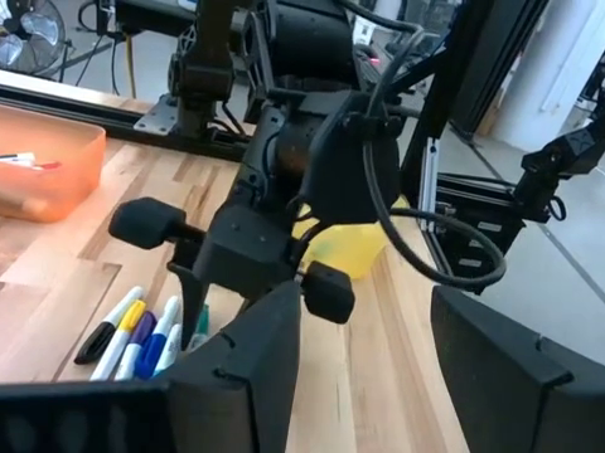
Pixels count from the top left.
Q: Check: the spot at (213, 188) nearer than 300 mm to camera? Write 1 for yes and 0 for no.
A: 0
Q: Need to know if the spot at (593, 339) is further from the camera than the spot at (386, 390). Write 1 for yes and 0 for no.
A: 1
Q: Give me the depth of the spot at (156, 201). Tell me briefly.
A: Roughly 314 mm.
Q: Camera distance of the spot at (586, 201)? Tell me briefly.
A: Maybe 3605 mm.
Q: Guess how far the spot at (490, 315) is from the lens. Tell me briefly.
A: Close to 83 mm.
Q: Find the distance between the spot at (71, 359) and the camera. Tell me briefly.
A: Around 319 mm.
